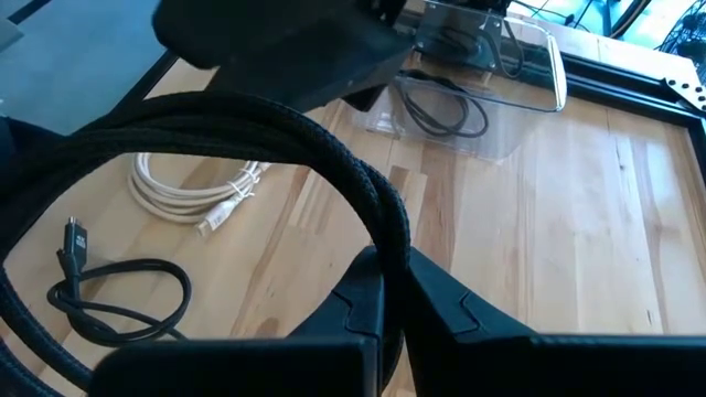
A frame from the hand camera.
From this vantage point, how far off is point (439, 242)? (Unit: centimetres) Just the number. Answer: 38.4
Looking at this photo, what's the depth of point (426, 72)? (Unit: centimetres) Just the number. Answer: 51.7
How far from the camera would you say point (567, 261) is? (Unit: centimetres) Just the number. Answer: 38.9
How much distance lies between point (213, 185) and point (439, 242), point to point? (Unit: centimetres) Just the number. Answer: 25.2
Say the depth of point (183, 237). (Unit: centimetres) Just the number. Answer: 35.4
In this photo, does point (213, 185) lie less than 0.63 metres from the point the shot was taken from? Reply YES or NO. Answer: YES
